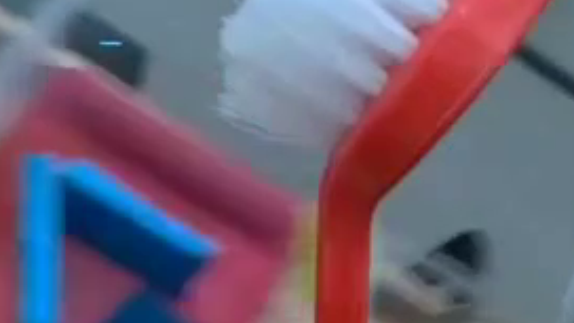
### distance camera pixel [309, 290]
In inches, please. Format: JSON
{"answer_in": 19.2}

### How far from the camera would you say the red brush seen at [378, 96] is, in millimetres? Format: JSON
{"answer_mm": 87}

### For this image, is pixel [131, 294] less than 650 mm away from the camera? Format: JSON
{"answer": true}

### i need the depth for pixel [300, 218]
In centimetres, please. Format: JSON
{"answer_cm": 49.0}

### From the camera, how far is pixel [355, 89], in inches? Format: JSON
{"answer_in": 3.4}

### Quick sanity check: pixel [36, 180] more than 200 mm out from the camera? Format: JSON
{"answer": true}

